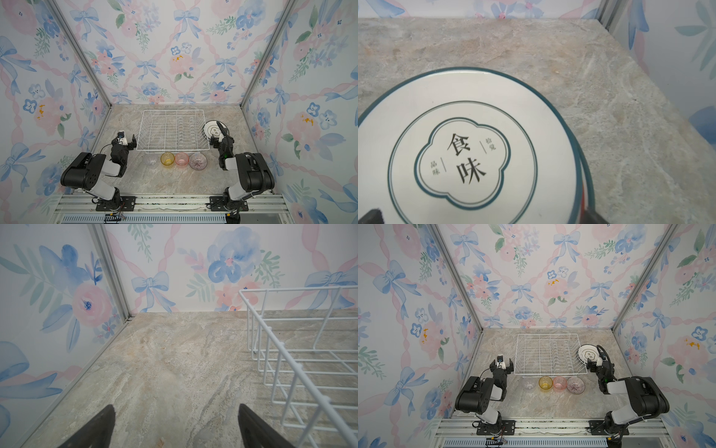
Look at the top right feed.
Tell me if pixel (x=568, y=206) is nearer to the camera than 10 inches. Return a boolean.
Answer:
true
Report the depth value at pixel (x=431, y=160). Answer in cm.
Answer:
I'd say 15.0 centimeters.
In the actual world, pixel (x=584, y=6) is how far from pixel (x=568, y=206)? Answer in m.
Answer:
My estimate is 0.424 meters.
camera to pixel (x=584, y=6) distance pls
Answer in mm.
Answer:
I'd say 469 millimeters.
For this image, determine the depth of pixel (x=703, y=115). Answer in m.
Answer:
Its depth is about 0.345 meters.
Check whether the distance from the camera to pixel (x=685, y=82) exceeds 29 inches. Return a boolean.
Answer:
false
